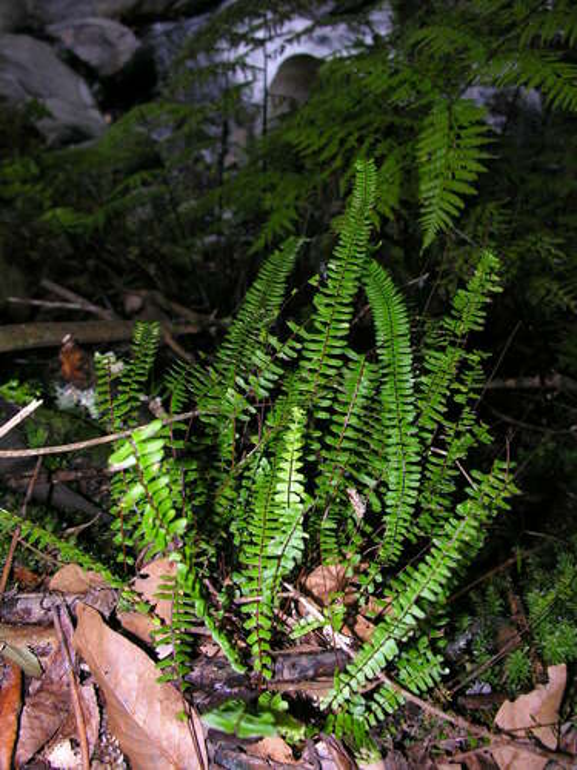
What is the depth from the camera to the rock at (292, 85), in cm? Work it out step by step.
Edges: (305, 53), (273, 118)
Actual span across the line of sight ≈ 16.4 cm
Apparent span = √((305 - 273)² + (118 - 53)²) = 72 px
Focal length ≈ 620 px
Distance from the camera = focal length × actual span / apparent span = 620 × 16.4 / 72 = 141.2 cm
